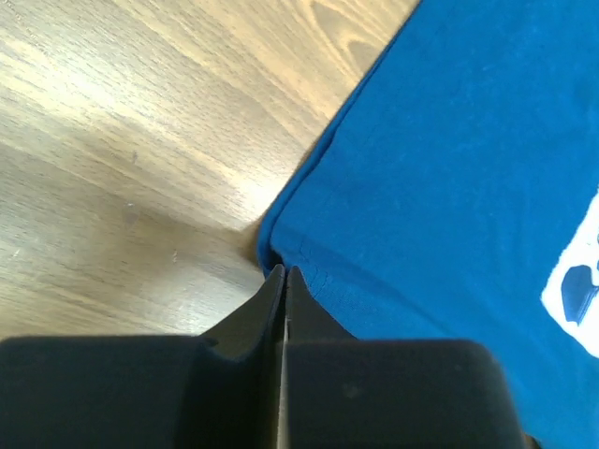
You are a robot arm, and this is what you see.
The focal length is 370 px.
Q: How far do the arm's fingertips sit from the blue cloth at [429, 220], in inches? No need to be exact. Write numbers in words.
A: Five inches.
